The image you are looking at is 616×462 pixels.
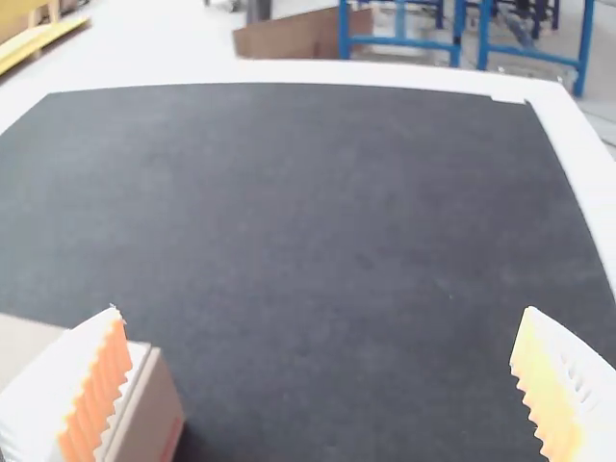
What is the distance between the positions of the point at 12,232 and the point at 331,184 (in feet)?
1.403

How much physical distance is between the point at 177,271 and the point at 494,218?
0.363m

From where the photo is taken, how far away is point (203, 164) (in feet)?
2.324

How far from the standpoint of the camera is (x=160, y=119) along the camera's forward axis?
33.08 inches

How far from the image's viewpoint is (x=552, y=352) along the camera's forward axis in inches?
4.52

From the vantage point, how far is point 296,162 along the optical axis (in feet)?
2.309

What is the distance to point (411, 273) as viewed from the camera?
52.0 cm

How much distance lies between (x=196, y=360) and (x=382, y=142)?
0.444 m

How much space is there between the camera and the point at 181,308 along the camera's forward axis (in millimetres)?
485

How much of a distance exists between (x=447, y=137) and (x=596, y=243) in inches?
11.70

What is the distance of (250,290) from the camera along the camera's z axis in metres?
0.506

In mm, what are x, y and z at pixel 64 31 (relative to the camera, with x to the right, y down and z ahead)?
(-2685, -2269, 4638)

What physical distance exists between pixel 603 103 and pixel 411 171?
293.4 centimetres

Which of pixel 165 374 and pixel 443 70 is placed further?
pixel 443 70

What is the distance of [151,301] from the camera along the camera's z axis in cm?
49.3

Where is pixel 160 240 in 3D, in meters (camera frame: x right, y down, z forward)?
(-0.173, -0.003, 0.572)

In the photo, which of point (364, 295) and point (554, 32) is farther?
point (554, 32)

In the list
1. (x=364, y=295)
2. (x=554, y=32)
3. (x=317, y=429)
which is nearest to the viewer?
(x=317, y=429)

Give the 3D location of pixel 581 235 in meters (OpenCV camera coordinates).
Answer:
(0.322, -0.009, 0.567)

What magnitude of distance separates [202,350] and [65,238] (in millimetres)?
265

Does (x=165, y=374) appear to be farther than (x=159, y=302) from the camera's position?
No

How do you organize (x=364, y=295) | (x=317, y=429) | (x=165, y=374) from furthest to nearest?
(x=364, y=295), (x=317, y=429), (x=165, y=374)

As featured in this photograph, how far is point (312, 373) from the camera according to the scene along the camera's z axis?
42.3cm
